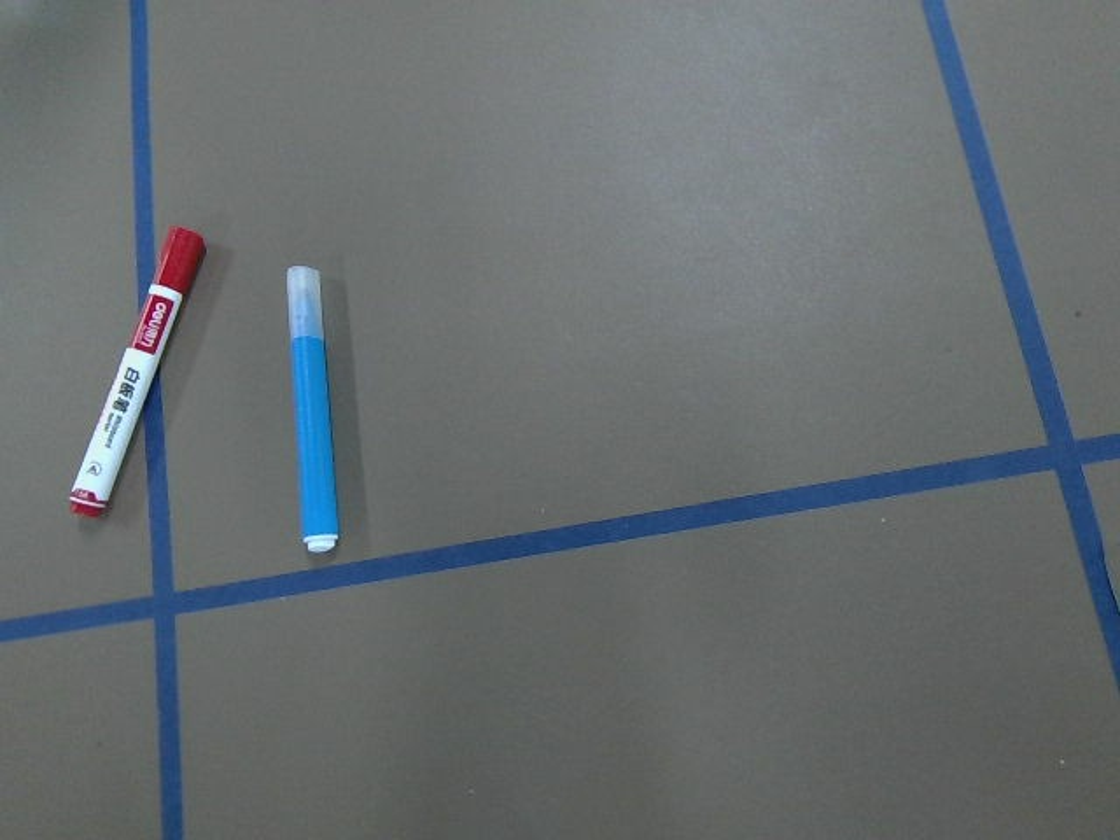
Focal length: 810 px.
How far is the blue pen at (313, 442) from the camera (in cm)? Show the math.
True size ≈ 13.5 cm
Opposite edges: (301, 266), (322, 552)
Size in pixels = √((322 - 301)² + (552 - 266)²) = 287 px
Depth = focal length × true size / size in pixels = 810 × 13.5 / 287 = 38.1 cm
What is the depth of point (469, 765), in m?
0.335
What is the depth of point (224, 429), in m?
0.383
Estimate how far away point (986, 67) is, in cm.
36.6
